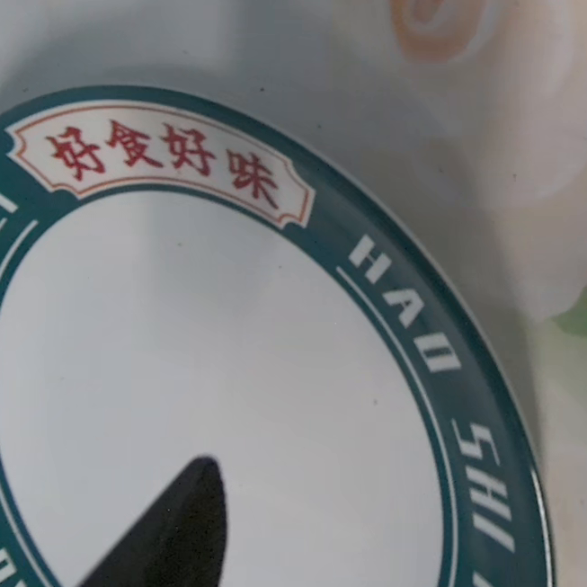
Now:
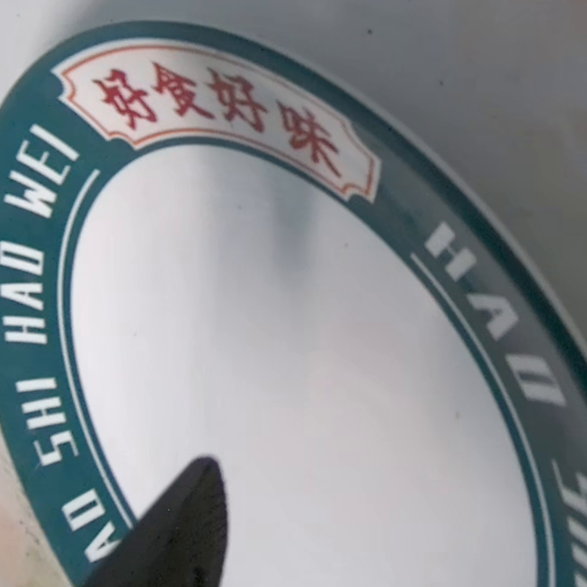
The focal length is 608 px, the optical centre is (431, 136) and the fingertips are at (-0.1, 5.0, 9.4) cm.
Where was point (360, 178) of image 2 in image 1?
[295, 208]
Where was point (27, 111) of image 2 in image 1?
out of view
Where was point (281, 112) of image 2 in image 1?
[229, 158]
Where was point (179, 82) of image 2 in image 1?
[133, 136]
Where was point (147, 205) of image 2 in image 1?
[84, 249]
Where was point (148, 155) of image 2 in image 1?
[91, 203]
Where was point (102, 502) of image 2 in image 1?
[14, 561]
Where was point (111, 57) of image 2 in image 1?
[67, 117]
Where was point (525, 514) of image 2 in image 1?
[431, 470]
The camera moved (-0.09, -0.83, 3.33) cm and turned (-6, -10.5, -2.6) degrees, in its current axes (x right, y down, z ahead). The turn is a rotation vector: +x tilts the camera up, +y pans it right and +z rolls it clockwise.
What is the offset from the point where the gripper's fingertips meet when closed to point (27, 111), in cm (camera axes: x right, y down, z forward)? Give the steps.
Match in image 1: out of view, so can't triangulate
Depth by eye: about 13.0 cm
Right of the camera = (x - centre x) * depth / focal length = (27 - 431) * 13.0 / 608 = -8.6 cm
Down from the camera = (y - centre y) * depth / focal length = (111 - 136) * 13.0 / 608 = -0.5 cm
Offset = (right, down, depth) - fingertips = (-8.6, -0.5, 13.0) - (-0.1, 5.0, 9.4) = (-8.5, -5.5, 3.6) cm
Between the fingers? no
